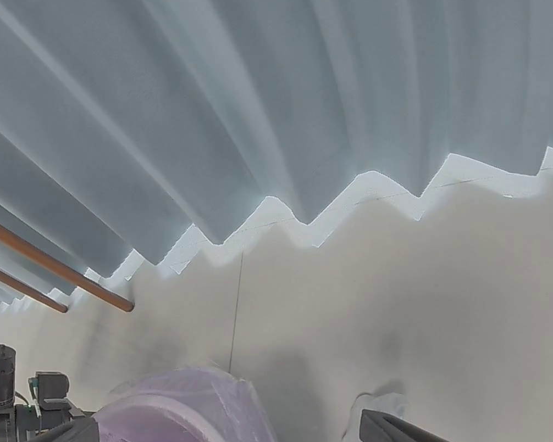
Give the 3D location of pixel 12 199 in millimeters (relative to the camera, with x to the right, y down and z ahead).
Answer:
(-542, -76, 456)

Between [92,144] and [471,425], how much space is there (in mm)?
733

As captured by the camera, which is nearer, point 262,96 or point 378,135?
point 262,96

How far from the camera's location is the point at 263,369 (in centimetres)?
42.1

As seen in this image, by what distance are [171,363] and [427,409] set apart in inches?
17.31

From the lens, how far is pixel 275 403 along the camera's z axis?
0.377 meters

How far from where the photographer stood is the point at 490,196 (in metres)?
0.473

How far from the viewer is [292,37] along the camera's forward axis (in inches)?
14.36

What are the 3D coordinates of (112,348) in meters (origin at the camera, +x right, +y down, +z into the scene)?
(-0.366, 0.276, 0.529)

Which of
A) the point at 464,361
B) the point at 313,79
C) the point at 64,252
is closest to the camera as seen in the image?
the point at 464,361

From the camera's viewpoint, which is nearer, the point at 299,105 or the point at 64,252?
the point at 299,105

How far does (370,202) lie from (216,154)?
310mm

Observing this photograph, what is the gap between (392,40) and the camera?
345 millimetres

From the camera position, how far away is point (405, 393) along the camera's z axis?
0.329 m

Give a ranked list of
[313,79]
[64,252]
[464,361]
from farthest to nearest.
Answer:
[64,252]
[313,79]
[464,361]

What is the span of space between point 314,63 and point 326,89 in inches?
1.85

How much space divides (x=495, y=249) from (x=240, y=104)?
0.451 m

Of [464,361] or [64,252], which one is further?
[64,252]

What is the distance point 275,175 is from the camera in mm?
506

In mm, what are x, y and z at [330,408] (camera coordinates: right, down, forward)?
(84, 257, 347)

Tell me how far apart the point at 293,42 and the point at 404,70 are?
0.153 meters

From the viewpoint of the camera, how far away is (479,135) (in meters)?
0.424

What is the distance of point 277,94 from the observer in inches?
15.56
